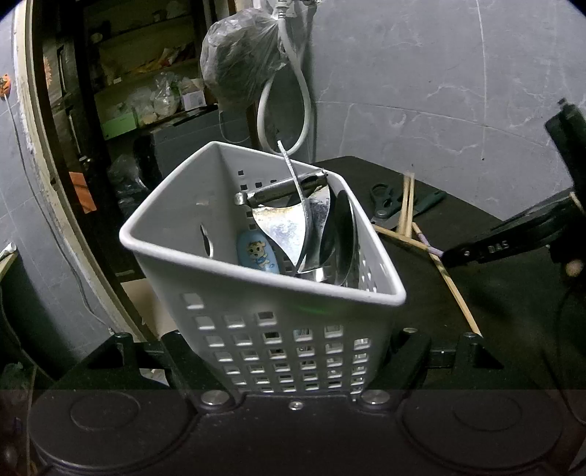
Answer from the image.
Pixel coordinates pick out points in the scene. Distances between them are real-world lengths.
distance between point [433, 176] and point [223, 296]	0.519 meters
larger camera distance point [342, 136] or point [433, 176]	Point [342, 136]
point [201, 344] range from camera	0.094 meters
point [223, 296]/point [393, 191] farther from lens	Point [393, 191]
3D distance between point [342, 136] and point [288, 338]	0.718 meters
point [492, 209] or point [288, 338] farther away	Point [492, 209]
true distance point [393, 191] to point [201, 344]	0.459 meters
